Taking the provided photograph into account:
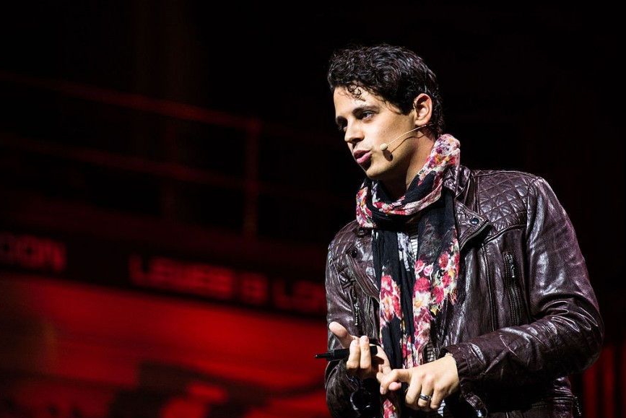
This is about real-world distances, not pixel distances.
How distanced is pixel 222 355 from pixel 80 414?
1700 mm

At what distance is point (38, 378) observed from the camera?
14.0 meters

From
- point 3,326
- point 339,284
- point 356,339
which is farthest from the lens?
point 3,326

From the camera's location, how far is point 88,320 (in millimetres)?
14685

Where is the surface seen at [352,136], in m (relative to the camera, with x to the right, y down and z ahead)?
(0.10, -0.18, 5.35)

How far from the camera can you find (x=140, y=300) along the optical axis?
49.5ft

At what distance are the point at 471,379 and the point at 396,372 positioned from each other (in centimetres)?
18

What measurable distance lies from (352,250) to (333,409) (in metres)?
0.47

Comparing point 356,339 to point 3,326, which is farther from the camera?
point 3,326

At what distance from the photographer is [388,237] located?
17.4 ft

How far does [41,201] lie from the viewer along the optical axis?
14.7 m

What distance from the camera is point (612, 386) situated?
56.1ft

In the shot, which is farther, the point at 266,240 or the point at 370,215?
the point at 266,240

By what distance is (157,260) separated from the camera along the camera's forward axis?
15.5 metres

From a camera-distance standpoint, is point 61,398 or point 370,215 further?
point 61,398

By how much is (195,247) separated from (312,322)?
3.70 ft

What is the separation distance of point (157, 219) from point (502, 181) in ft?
34.8

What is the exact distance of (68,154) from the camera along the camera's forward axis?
15539 mm

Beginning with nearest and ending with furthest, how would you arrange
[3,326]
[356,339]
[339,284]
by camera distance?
[356,339] → [339,284] → [3,326]

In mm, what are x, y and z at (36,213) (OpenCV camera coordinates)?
(-1853, 29, 14569)

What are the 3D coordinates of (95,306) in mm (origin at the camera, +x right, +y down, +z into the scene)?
(-1472, 660, 14723)

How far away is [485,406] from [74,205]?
10330 mm

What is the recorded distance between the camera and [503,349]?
4676 mm
